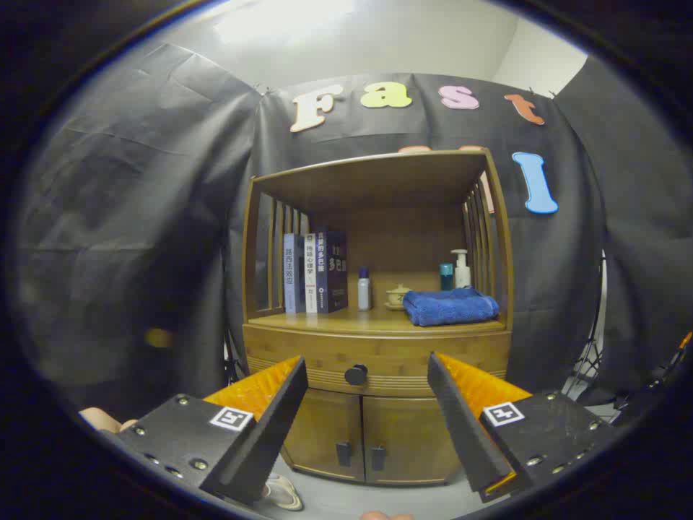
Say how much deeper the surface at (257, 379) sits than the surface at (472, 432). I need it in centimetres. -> About 5.1 centimetres.
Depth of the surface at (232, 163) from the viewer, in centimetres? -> About 83.8 centimetres.
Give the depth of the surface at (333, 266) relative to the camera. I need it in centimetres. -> About 69.0 centimetres.
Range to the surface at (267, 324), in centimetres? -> About 46.6 centimetres.
